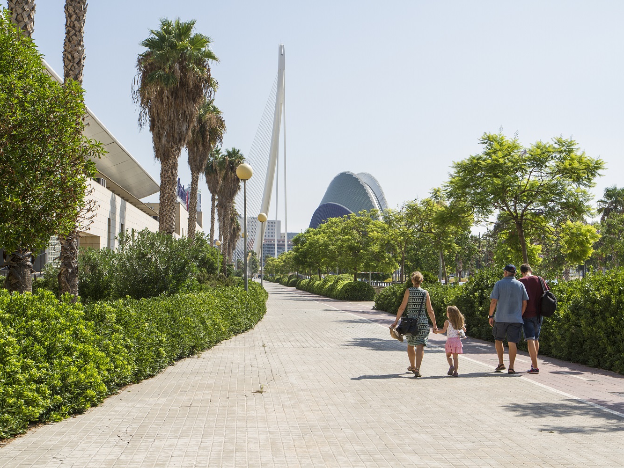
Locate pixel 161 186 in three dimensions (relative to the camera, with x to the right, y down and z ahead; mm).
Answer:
(-5593, -1764, 20861)

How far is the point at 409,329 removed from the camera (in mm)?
8137

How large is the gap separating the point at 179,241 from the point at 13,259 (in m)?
6.38

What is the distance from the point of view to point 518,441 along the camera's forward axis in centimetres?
481

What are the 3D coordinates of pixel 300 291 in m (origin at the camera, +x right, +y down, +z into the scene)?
(-1.09, 5.66, 54.77)

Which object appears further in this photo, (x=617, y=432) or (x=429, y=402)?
(x=429, y=402)

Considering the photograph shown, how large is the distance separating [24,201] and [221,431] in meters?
4.20

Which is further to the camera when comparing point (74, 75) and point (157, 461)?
point (74, 75)

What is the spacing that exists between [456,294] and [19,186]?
11811mm

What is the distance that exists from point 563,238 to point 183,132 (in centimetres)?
1325

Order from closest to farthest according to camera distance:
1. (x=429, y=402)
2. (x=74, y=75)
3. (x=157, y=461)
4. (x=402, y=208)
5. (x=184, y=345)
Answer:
(x=157, y=461) → (x=429, y=402) → (x=184, y=345) → (x=74, y=75) → (x=402, y=208)

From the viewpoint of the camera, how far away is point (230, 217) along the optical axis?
4528cm

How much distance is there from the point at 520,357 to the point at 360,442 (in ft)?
21.9

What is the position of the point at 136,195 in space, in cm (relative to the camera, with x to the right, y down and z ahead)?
(-1396, -308, 4485)

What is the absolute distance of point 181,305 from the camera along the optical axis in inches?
396

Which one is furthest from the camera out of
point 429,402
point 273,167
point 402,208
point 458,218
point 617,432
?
point 273,167

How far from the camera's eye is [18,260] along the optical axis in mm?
9846

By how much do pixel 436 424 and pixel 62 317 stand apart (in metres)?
4.00

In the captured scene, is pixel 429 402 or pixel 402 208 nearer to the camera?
pixel 429 402

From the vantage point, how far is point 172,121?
795 inches

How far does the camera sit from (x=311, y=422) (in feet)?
17.8

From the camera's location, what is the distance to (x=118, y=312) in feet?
24.3

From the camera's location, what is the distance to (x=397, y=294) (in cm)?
2300
